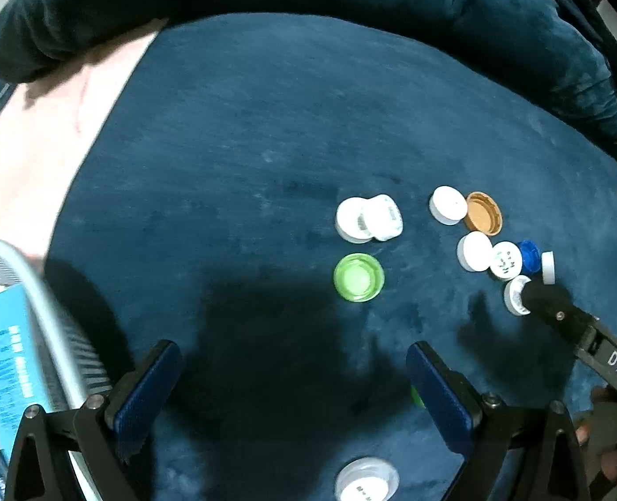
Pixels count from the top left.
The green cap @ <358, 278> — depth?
16.1 cm.
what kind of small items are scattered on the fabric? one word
Caps
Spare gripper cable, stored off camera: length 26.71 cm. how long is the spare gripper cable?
The spare gripper cable is 26.71 cm long.
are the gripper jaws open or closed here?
The jaws are open, with a wide gap between them.
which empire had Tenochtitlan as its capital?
The Aztec Empire
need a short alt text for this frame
A robot gripper held over loose bottle caps scattered on a soft, dark surface.
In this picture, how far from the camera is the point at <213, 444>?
12.7 cm.
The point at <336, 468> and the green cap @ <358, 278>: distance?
12.2 cm.
